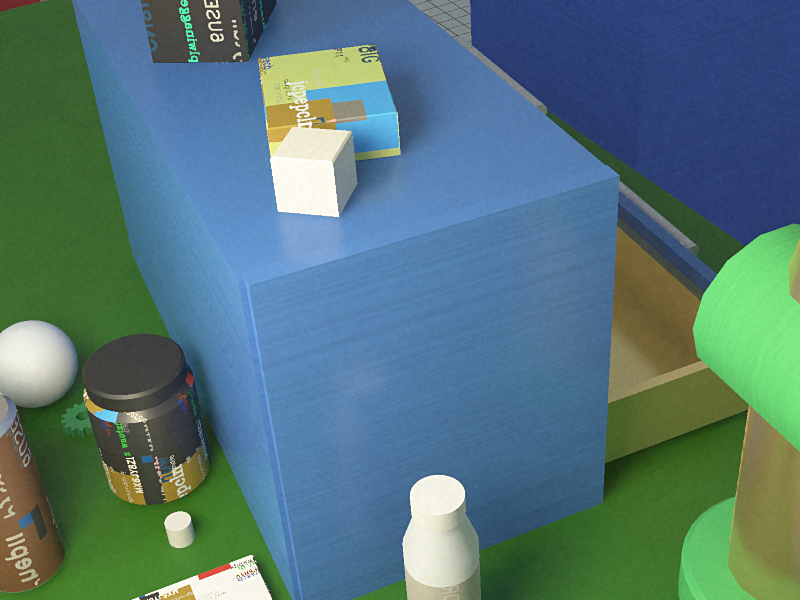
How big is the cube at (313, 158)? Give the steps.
True span ≈ 4.6 cm
Opposite edges: (310, 214), (316, 129)
Span in pixels = √((316 - 310)² + (214 - 129)²) = 85 px
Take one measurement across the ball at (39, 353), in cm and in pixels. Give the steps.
True span ≈ 6.4 cm
Opposite edges: (39, 321), (39, 406)
Span in pixels = 406 - 321 = 85 px
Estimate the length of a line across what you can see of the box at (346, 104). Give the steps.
True span ≈ 7.3 cm
Opposite edges: (265, 115), (392, 99)
Span in pixels = √((392 - 265)² + (115 - 99)²) = 128 px
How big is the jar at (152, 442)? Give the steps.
True span ≈ 11.7 cm
Opposite edges: (125, 336), (167, 501)
Span in pixels = √((167 - 125)² + (501 - 336)²) = 170 px
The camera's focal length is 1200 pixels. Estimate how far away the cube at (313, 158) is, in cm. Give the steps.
Depth = focal length × true span / span in pixels = 1200 × 4.6 / 85 = 64.9 cm
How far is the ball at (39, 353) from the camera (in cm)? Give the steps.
Depth = focal length × true span / span in pixels = 1200 × 6.4 / 85 = 90.4 cm
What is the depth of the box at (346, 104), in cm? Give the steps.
Depth = focal length × true span / span in pixels = 1200 × 7.3 / 128 = 68.4 cm
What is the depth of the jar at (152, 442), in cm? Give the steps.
Depth = focal length × true span / span in pixels = 1200 × 11.7 / 170 = 82.6 cm
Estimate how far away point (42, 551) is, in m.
0.77
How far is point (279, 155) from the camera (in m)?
0.63
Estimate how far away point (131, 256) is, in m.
1.08
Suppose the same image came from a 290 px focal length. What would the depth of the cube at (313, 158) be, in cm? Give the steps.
Depth = focal length × true span / span in pixels = 290 × 4.6 / 85 = 15.7 cm
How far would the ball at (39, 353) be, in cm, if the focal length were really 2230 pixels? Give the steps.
Depth = focal length × true span / span in pixels = 2230 × 6.4 / 85 = 167.9 cm
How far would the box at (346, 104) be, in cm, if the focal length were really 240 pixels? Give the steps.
Depth = focal length × true span / span in pixels = 240 × 7.3 / 128 = 13.7 cm
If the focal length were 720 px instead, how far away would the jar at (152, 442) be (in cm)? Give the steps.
Depth = focal length × true span / span in pixels = 720 × 11.7 / 170 = 49.6 cm
